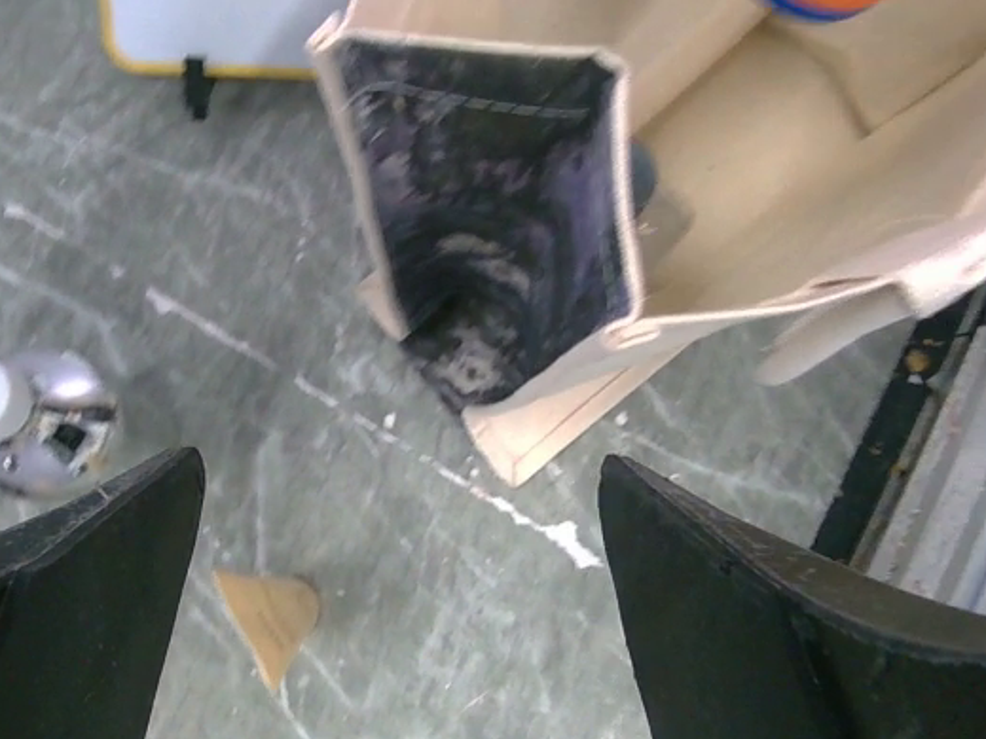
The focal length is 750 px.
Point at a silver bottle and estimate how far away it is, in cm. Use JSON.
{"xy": [35, 417], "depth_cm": 31.6}
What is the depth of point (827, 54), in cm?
47.4
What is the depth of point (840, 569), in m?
0.087
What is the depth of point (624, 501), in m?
0.128
